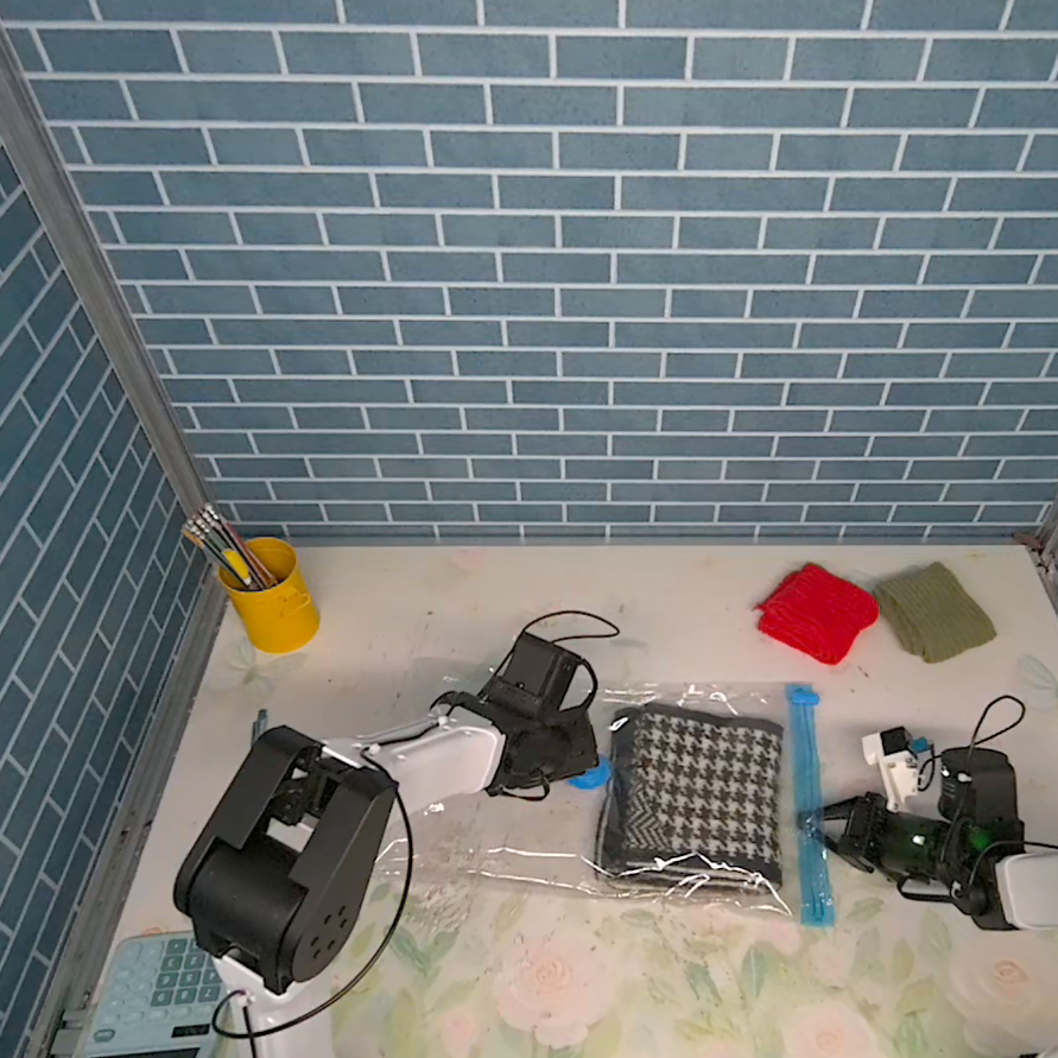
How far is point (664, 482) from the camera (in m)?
1.187
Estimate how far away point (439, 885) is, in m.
0.916
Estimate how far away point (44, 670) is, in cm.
88.1
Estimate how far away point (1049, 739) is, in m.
1.044
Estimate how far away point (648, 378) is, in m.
1.055
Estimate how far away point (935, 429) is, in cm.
111.9
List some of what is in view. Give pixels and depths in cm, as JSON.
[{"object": "olive green knitted scarf", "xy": [929, 608], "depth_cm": 110.1}, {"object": "red knitted scarf", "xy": [818, 613], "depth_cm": 110.1}, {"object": "yellow pencil cup", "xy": [282, 618], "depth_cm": 105.5}, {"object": "pencils in cup", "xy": [211, 530], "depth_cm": 101.8}]
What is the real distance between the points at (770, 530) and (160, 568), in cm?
82.3
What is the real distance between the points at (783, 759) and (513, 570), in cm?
46.0
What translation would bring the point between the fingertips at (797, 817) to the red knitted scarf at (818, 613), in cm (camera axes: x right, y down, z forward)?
6.5, -21.9, 17.0
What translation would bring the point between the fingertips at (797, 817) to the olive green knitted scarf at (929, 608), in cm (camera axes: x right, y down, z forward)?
20.4, -22.5, 17.0
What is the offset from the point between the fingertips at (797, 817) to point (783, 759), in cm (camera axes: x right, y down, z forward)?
-0.5, -5.4, 4.8
